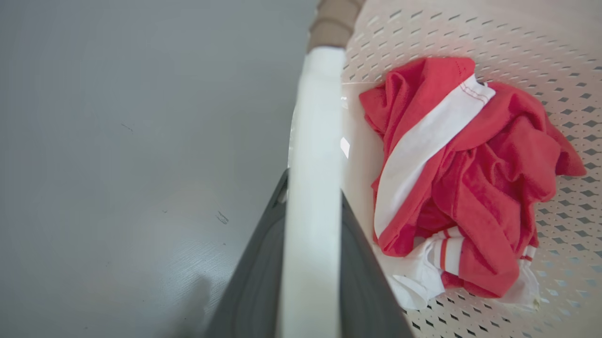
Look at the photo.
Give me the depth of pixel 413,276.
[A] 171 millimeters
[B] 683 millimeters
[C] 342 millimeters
A

